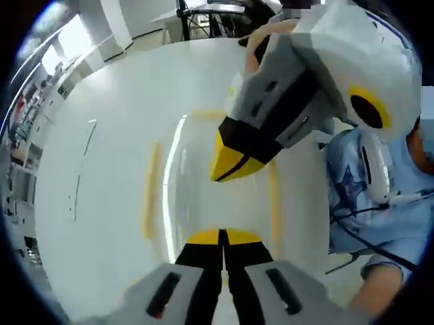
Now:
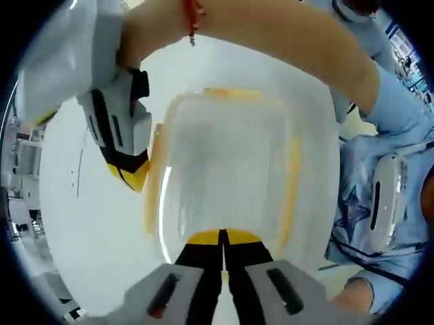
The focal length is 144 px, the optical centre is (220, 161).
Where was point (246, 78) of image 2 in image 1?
[229, 101]
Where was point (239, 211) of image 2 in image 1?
[235, 214]
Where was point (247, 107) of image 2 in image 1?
hidden
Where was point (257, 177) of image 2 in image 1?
[247, 182]
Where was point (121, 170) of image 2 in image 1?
moved
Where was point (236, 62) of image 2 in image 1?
[220, 88]
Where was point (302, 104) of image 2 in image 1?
hidden
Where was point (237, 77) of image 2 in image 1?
[221, 101]
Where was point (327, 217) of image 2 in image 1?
[320, 212]
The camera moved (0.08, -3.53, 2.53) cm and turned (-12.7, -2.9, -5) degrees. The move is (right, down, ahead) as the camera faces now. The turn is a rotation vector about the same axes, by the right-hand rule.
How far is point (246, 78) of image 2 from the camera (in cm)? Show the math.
In image 1: (229, 101)
Lens distortion: too large to triangulate
Depth ≈ 22.2 cm
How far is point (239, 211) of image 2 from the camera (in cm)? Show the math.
In image 1: (235, 214)
Lens distortion: small
Without the rotation = (235, 214) rotated by (12.7, 2.9, 5) degrees = (238, 182)
Parallax in y = 182 - 211 = -29 px
Pixels from centre = 182 - 161 = 21 px
Depth = (focal length × move down - pixels from centre × move ahead) / parallax = (144 × (-3.53) - 21 × 2.53) / (-29) = (-508.32 - 53.13) / (-29) = -561.45 / (-29) = 19.4 cm
